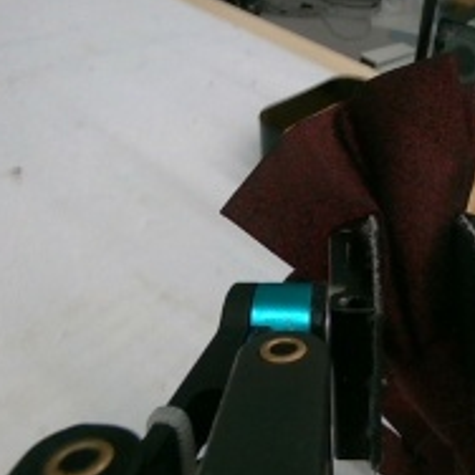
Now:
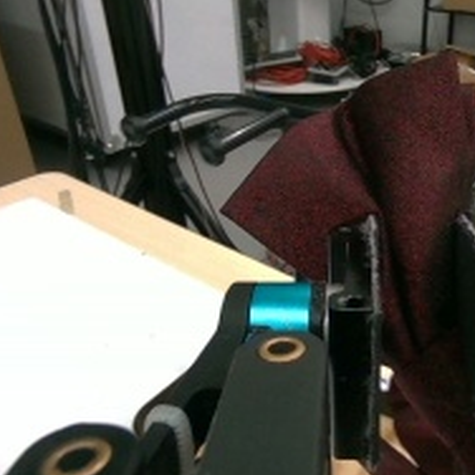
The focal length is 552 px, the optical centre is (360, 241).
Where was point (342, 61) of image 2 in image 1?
out of view
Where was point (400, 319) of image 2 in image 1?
moved
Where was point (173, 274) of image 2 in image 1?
[267, 44]
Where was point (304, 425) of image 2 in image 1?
on the gripper
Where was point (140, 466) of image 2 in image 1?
on the gripper
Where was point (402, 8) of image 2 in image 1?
out of view
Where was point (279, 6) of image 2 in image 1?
out of view
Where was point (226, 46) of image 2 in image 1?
out of view
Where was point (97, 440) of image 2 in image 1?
on the gripper
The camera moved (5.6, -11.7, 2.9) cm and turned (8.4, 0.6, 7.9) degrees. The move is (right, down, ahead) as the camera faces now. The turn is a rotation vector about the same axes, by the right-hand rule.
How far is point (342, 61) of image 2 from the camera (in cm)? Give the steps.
Match in image 1: out of view, so can't triangulate
Estimated depth ~ 286.7 cm
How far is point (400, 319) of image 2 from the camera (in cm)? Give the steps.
Match in image 1: it moved, so can't triangulate
Estimated depth ~ 10.8 cm
